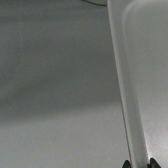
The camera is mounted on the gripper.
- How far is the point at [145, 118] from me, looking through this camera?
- 11.1 cm
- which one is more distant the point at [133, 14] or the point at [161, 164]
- the point at [133, 14]
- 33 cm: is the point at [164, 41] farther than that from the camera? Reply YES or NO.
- NO
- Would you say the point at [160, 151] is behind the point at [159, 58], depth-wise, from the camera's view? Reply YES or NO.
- NO
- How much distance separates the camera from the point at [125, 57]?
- 13.0 cm
